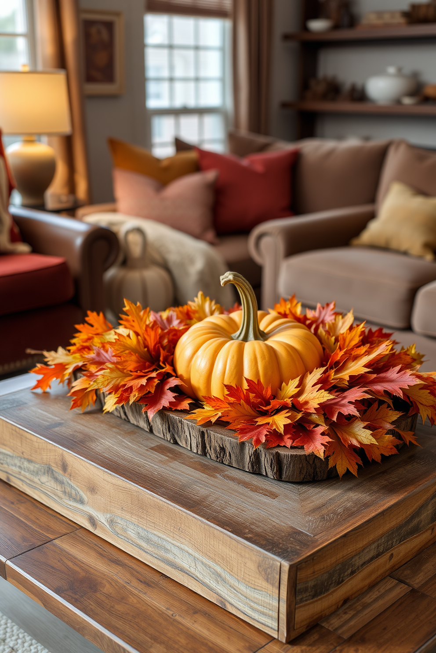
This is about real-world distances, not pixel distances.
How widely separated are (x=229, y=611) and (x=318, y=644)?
0.14 metres

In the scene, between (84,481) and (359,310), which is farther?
(359,310)

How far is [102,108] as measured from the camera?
4.29 m

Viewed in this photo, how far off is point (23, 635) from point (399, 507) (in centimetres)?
85

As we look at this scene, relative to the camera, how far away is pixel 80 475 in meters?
1.12

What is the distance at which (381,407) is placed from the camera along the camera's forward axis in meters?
1.11

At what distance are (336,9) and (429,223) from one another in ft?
9.70

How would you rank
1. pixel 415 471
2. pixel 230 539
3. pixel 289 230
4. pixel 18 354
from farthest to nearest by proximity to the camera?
pixel 289 230, pixel 18 354, pixel 415 471, pixel 230 539

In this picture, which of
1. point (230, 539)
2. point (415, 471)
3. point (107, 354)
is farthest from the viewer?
point (107, 354)

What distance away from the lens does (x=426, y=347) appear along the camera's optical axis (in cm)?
241

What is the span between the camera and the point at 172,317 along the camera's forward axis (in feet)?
4.72

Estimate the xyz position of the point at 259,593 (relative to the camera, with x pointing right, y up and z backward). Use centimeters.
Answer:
(6, -36, -87)

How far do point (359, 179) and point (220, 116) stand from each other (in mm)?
2126

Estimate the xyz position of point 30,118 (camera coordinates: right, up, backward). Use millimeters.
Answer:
(-927, 1031, -3178)

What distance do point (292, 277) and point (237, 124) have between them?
8.27 feet

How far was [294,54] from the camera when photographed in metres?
5.41

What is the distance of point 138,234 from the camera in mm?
2930

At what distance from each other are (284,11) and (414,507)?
16.7ft

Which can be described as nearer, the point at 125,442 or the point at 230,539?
the point at 230,539

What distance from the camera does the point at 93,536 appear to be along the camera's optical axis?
1133 mm

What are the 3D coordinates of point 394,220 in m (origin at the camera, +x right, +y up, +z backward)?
(0.82, 0.49, -2.97)

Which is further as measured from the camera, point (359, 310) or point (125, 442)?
point (359, 310)

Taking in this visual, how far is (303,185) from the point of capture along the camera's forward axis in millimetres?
3641
